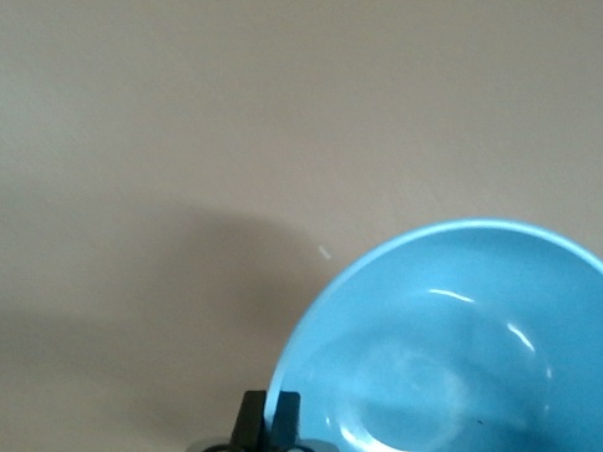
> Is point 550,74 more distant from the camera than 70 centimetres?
No
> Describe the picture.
A black gripper is at the edge of a shiny blue bowl on a plain beige surface, with a soft shadow to the left.
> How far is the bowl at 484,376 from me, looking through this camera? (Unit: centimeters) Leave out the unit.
17.9
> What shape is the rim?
The rim is round, though only part of it is in view.
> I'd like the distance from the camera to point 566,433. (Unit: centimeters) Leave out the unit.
16.4
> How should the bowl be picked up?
Grip it gently by the rim and keep it level while lifting.
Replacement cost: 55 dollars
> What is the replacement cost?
55 dollars
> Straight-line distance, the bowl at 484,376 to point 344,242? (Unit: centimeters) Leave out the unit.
12.1
